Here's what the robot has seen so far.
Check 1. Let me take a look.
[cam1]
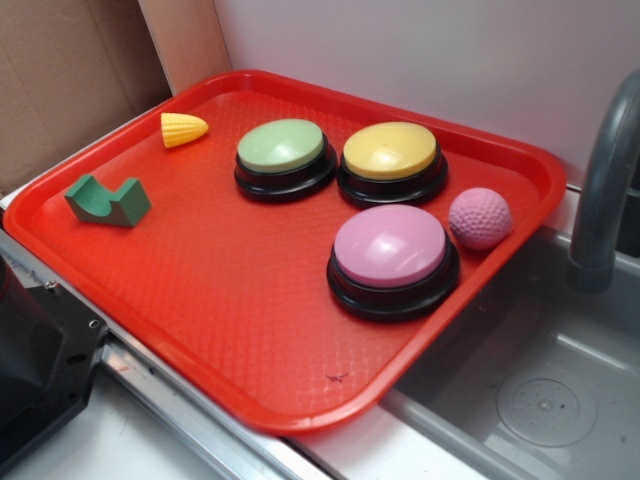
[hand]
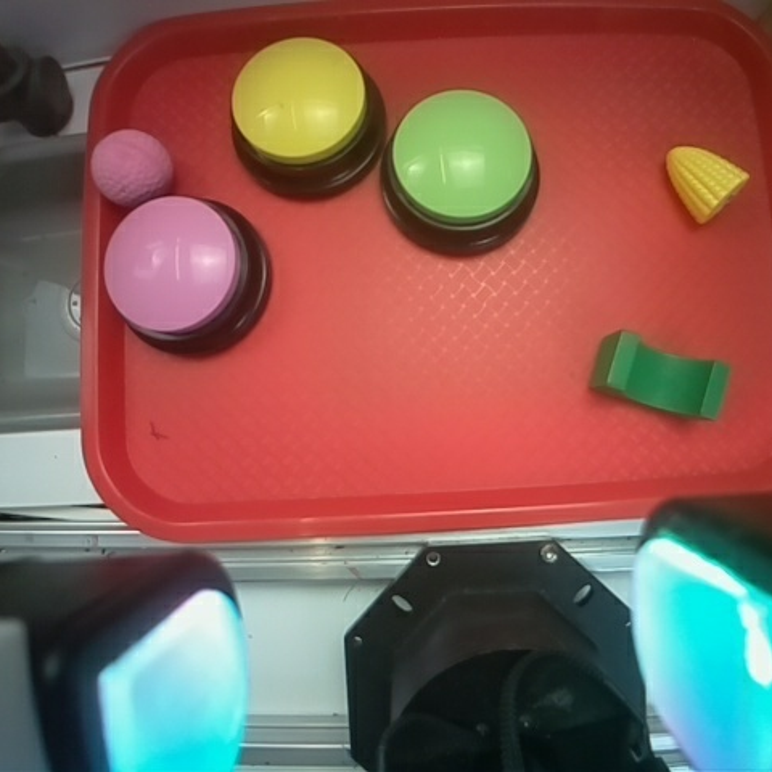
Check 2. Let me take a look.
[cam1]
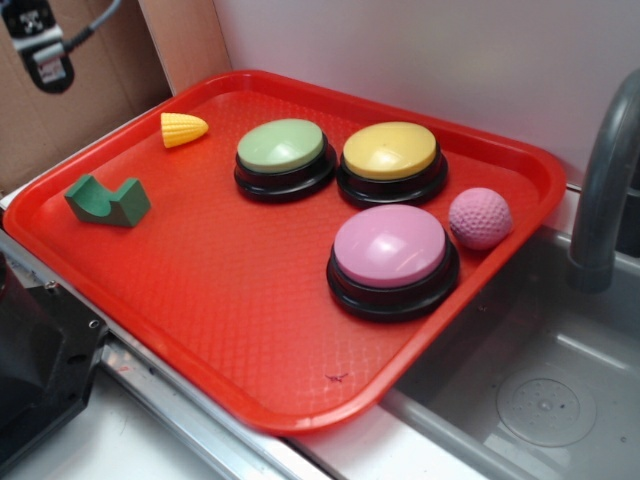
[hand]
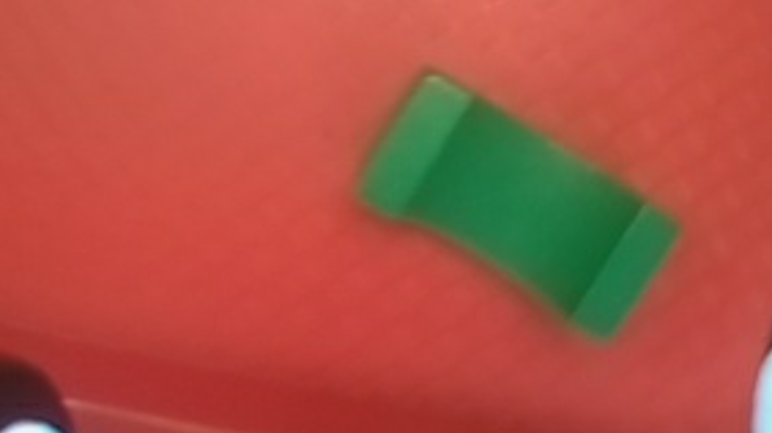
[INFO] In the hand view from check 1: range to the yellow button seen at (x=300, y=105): 11 in
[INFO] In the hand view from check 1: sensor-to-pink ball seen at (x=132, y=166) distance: 11 in
